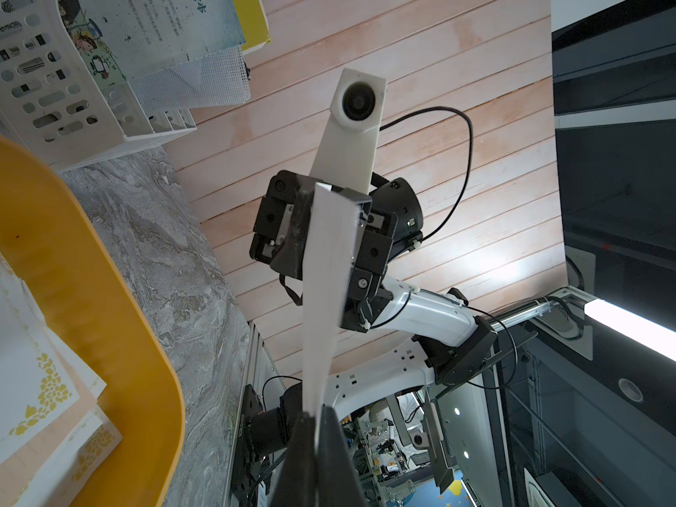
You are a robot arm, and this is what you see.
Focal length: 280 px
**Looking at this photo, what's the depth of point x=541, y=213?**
33.1 inches

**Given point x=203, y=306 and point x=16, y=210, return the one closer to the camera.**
point x=16, y=210

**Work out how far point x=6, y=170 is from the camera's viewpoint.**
6.7 inches

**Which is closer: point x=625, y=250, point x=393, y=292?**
point x=393, y=292

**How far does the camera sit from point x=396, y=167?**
28.3 inches

